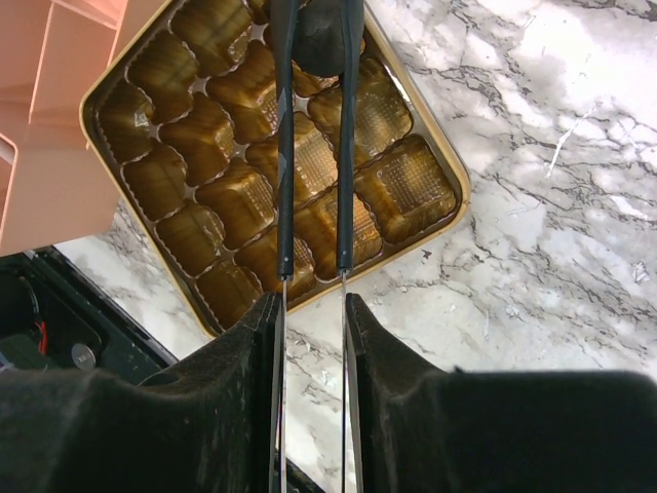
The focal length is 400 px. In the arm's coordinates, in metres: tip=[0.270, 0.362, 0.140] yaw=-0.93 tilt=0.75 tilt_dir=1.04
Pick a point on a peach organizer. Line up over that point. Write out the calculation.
Peach organizer: pixel (60, 43)
Going straight down, the gripper lands at: (365, 263)
Error right in the image ≈ -0.192 m
Error up in the image ≈ 0.128 m
Image right, in the arm's axes = (cos(yaw), sin(yaw)) = (cos(-0.93), sin(-0.93)) = (0.598, -0.802)
Image up, in the arm's axes = (-sin(yaw), cos(yaw)) = (0.802, 0.598)
Move = error right × image right + error up × image up = -0.192 × (0.598, -0.802) + 0.128 × (0.802, 0.598) = (-0.012, 0.231) m
Target = tip + move = (0.270, 0.362) + (-0.012, 0.231) = (0.258, 0.593) m
Length of the move = √((-0.012)² + 0.231²) = 0.231 m
Lined up before the move (within 0.02 m)? 0.231 ≥ 0.02, so no
